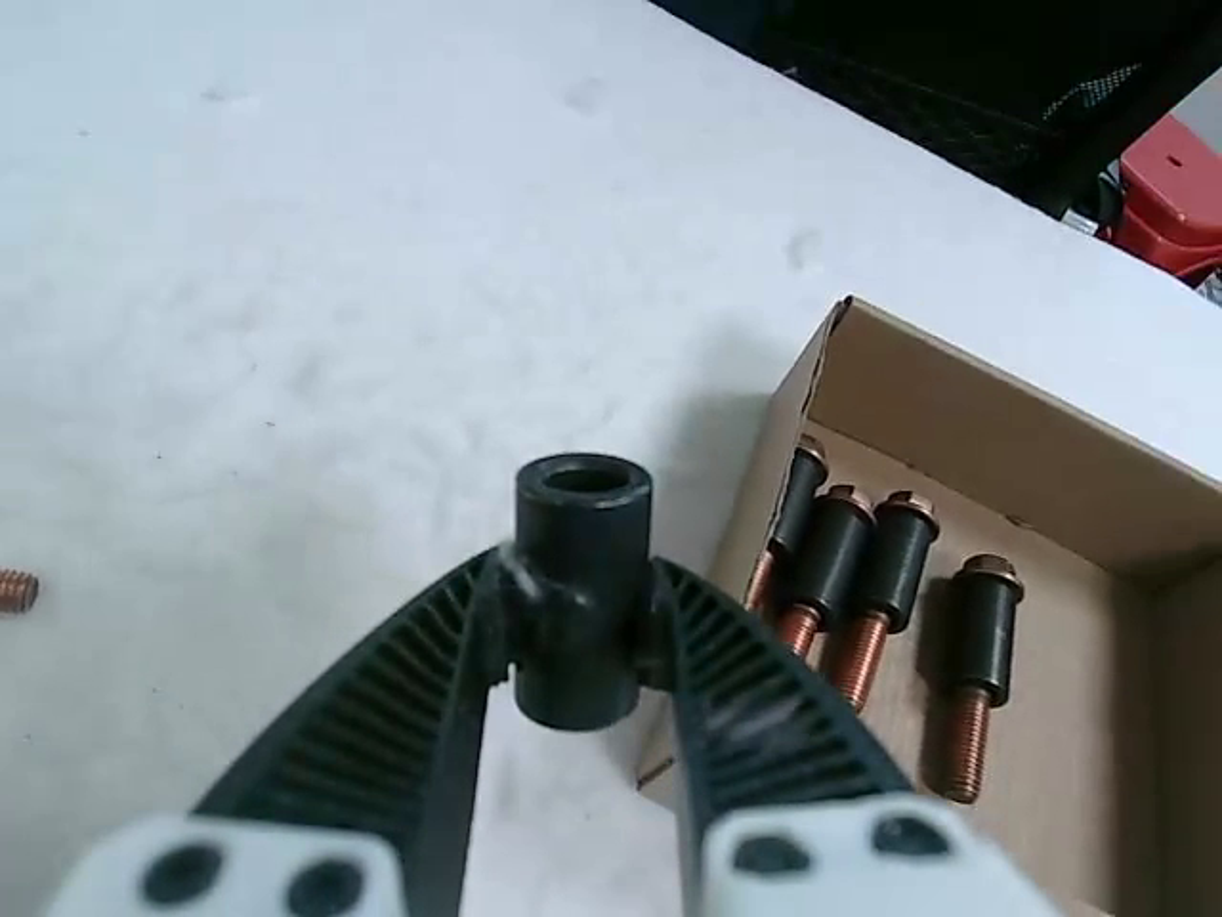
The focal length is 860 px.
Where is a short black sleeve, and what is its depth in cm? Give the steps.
Position in the image: (577, 673)
Opposite edges: (574, 453), (580, 730)
Span in the image = sqrt((580 - 574)^2 + (730 - 453)^2) = 277 px
True span: about 4.3 cm
Depth = focal length * true span / span in the image = 860 * 4.3 / 277 = 13.4 cm
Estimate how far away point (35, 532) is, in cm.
20.0
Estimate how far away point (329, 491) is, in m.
0.226
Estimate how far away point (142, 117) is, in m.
0.286
